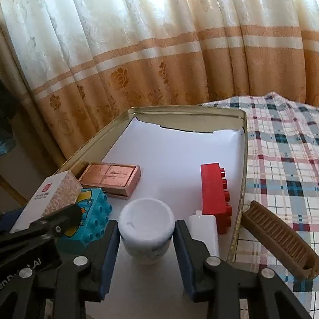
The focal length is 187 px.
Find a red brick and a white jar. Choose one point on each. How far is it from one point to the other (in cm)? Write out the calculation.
Red brick: pixel (216, 197), depth ≈ 14.4 cm
White jar: pixel (146, 231), depth ≈ 10.0 cm
Gap across the image ≈ 5.8 cm
Depth gap = 14.4 - 10.0 = 4.4 cm
Total distance = √(gap across the image² + depth gap²) = √(5.8² + 4.4²) = 7.3 cm
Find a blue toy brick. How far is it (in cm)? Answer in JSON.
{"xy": [87, 217], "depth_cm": 15.8}
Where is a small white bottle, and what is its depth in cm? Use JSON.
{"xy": [203, 231], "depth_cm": 11.5}
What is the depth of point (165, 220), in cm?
10.5
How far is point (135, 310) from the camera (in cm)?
11.6
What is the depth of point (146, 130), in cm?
30.3
